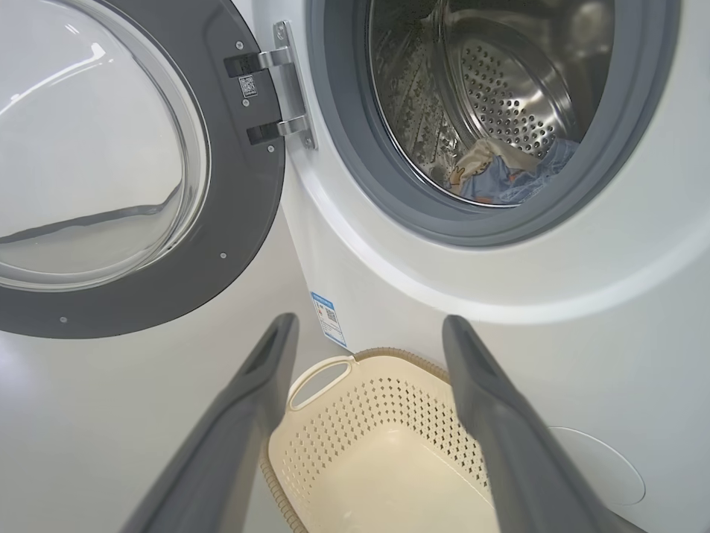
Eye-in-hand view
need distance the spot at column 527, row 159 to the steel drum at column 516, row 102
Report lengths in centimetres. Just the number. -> 16.4
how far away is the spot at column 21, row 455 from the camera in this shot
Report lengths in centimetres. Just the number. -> 60.4
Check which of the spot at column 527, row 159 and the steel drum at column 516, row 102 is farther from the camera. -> steel drum at column 516, row 102
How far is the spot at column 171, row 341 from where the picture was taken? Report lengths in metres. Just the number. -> 0.854
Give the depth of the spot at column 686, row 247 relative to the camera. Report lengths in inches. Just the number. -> 9.0
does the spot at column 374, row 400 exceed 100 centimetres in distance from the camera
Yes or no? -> no
